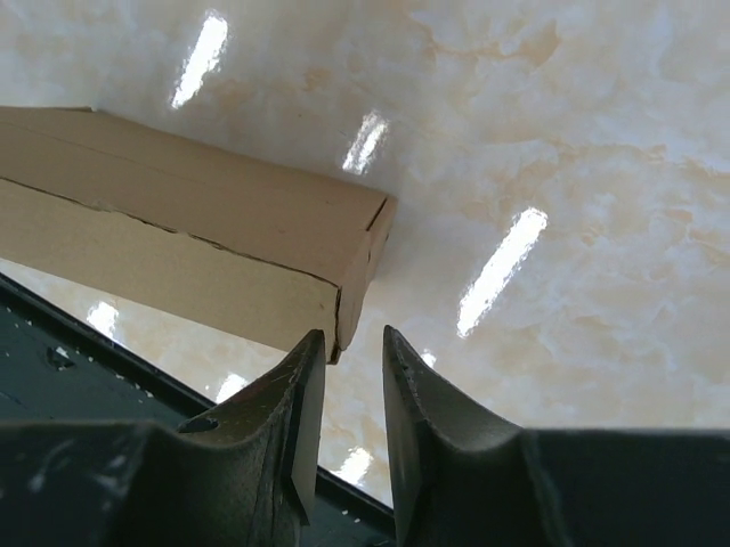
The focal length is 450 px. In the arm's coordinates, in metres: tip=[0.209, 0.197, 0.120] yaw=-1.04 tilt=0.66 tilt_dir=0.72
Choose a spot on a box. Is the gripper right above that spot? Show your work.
Box: at (254, 250)
Going straight down, the gripper lands at: (382, 269)
Offset right in the picture ≈ -0.034 m
Offset up in the picture ≈ 0.028 m
Picture right, in the arm's axes = (cos(yaw), sin(yaw)) = (cos(-1.04), sin(-1.04)) = (0.506, -0.862)
Picture up, in the arm's axes = (-sin(yaw), cos(yaw)) = (0.862, 0.506)
Move = offset right × picture right + offset up × picture up = -0.034 × (0.506, -0.862) + 0.028 × (0.862, 0.506) = (0.007, 0.043) m
Goal = tip + move = (0.209, 0.197) + (0.007, 0.043) = (0.216, 0.240) m
Distance to move = √(0.007² + 0.043²) = 0.044 m
Lined up (within 0.02 m)? 0.044 ≥ 0.02, so no
